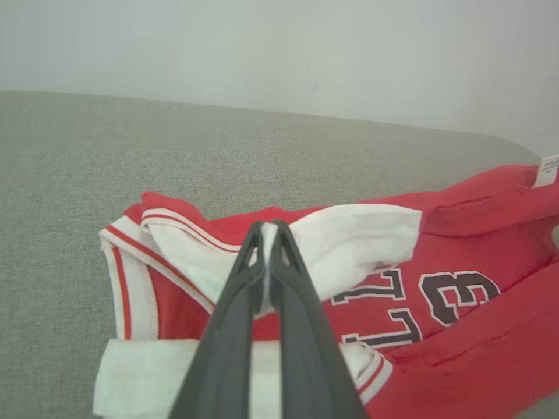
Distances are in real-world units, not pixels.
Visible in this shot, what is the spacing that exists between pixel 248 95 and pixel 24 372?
567 millimetres

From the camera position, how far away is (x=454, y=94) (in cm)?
73.0

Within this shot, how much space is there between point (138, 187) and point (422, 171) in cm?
34.5

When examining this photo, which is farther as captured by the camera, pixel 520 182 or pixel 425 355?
pixel 520 182

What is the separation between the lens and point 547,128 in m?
0.899

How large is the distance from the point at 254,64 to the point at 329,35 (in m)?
0.156

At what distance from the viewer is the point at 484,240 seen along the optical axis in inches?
11.24

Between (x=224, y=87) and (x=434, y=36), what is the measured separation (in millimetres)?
462

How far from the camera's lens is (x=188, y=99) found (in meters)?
0.558

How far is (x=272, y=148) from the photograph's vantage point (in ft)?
1.101

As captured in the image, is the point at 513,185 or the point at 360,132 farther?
the point at 360,132

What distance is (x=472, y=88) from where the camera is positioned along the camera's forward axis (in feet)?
2.395

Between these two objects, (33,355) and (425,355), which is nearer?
(33,355)

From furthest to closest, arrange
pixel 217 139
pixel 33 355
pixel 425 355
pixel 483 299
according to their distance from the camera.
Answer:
pixel 217 139 > pixel 483 299 > pixel 425 355 > pixel 33 355

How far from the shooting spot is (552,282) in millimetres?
260

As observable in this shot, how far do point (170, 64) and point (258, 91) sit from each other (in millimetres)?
177

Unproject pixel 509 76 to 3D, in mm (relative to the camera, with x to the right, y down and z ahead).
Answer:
(588, -341, 736)

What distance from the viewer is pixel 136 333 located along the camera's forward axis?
152mm

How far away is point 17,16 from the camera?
1.316ft

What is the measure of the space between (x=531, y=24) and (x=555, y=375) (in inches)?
31.75

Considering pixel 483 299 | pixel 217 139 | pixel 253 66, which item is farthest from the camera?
pixel 253 66

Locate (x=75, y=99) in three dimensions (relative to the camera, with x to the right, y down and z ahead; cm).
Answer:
(-25.6, -14.0, 34.0)

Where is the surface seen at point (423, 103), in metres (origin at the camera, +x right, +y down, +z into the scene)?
(0.358, -0.265, 0.723)
